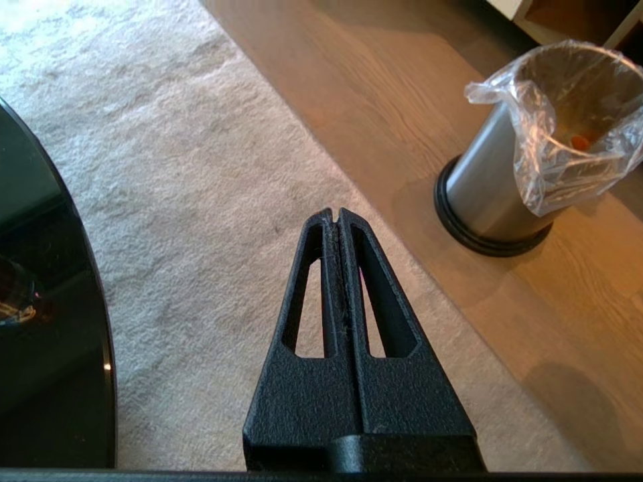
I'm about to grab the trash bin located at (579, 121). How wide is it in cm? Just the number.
21.5
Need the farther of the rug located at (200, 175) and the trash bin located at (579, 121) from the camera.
rug
